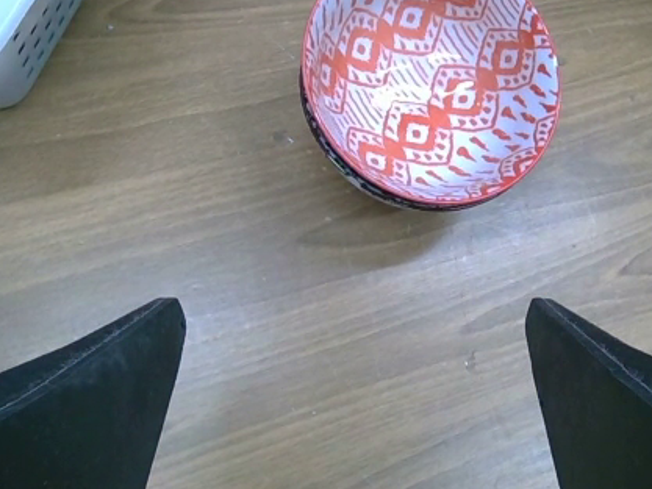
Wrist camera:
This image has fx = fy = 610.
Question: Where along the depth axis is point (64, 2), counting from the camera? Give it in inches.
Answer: Maybe 11.7 in.

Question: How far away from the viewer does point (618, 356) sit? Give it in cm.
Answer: Point (618, 356) sits about 9.9 cm away.

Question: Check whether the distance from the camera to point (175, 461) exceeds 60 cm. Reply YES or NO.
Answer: NO.

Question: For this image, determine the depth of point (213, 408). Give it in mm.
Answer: It's roughly 294 mm from the lens.

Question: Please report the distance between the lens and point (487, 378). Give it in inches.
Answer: Its depth is about 12.1 in.

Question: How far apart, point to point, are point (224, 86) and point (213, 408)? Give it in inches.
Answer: It's about 6.5 in.

